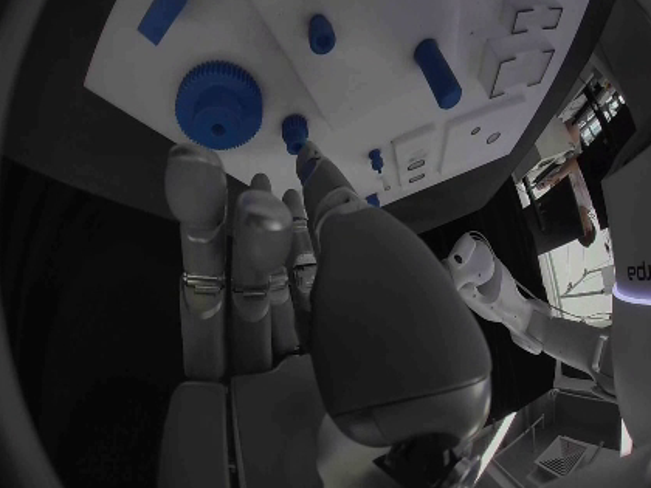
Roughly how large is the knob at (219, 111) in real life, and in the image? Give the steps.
Physical size ≈ 5.0 cm
Edge pixels: (219, 61), (219, 149)
Size in pixels = 149 − 61 = 88 px
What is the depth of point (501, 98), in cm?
17.2
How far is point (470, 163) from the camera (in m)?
0.293
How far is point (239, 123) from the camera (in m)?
0.121
